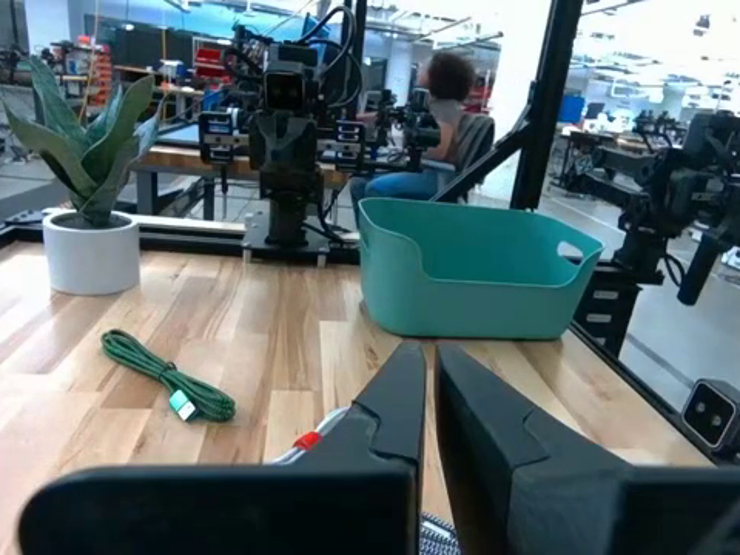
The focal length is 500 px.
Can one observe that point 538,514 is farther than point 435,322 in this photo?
No

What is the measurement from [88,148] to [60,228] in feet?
0.299

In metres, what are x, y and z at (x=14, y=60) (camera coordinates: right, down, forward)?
(-3.214, -1.963, 4.659)

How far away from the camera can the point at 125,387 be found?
0.418 metres

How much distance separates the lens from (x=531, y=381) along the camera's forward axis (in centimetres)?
49.4

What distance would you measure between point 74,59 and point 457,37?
3.479 meters

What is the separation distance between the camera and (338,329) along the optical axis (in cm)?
56.0

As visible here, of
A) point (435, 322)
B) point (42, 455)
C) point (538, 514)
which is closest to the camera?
point (538, 514)

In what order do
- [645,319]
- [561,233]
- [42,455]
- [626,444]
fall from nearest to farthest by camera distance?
[42,455] < [626,444] < [561,233] < [645,319]

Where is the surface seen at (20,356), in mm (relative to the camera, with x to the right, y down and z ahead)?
(-302, 69, 444)

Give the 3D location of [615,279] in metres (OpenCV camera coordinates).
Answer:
(0.412, 0.004, 0.813)

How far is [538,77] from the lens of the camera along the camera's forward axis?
0.705 metres

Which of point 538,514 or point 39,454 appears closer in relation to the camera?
point 538,514

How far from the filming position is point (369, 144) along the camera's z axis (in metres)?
0.667

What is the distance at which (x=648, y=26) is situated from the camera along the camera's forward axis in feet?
14.689

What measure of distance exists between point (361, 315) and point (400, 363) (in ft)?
1.679

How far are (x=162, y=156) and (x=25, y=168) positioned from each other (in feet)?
12.465

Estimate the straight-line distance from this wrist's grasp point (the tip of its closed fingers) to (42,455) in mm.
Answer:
341

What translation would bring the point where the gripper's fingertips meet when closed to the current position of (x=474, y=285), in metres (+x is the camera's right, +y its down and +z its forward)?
(0.098, -0.011, 0.430)

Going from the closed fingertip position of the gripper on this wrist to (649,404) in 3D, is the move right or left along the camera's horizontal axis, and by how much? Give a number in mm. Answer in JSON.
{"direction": "right", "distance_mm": 259}

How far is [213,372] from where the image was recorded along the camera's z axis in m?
0.453

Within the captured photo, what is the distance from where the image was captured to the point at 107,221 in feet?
1.939

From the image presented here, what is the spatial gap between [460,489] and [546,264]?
0.627 metres

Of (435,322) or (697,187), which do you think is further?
(697,187)

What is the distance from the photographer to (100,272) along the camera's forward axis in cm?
57.0

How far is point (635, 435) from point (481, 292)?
0.204 meters

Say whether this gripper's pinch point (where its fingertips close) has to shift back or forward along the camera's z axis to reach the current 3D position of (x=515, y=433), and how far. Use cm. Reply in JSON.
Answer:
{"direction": "back", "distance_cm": 4.3}
